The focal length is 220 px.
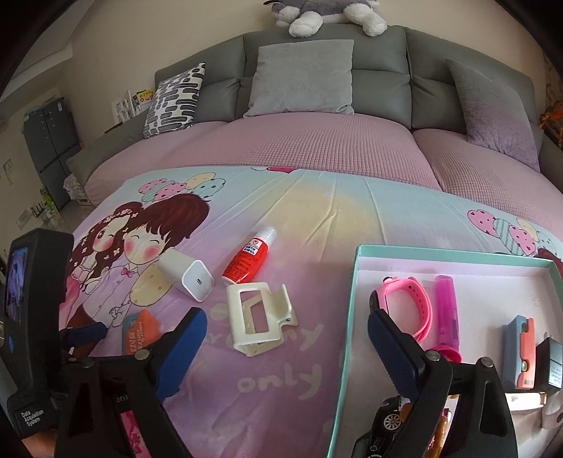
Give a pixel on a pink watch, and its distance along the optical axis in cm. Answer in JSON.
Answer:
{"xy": [410, 308], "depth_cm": 15.1}

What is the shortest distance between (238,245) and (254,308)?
9.4cm

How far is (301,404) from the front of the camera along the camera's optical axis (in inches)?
4.72

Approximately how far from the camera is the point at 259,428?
0.357 ft

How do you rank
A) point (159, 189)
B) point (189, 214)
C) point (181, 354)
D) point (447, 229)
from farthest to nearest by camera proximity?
point (159, 189) → point (189, 214) → point (447, 229) → point (181, 354)

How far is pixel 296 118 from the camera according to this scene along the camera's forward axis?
58.3 cm

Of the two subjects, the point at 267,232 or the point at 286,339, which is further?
the point at 267,232

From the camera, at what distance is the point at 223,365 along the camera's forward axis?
14.5cm

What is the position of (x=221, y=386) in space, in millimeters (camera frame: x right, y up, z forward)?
(-48, -102, 133)

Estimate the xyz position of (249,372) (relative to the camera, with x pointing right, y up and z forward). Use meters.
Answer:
(-0.027, -0.091, 0.140)

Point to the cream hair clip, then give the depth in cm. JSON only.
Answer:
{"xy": [259, 322], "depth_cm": 14.5}

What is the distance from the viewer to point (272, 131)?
51.3 centimetres

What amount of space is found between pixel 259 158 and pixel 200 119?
777mm

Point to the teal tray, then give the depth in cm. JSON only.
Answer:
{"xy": [365, 364], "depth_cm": 13.0}

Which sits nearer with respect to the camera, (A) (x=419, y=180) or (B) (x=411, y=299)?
(B) (x=411, y=299)

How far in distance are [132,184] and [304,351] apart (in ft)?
1.72

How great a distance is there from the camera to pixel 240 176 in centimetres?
34.0

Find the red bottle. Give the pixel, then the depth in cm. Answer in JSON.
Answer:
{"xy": [246, 262], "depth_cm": 19.3}

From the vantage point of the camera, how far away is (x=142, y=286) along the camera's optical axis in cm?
20.7

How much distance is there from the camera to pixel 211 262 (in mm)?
217

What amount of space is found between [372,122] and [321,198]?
1.616 feet
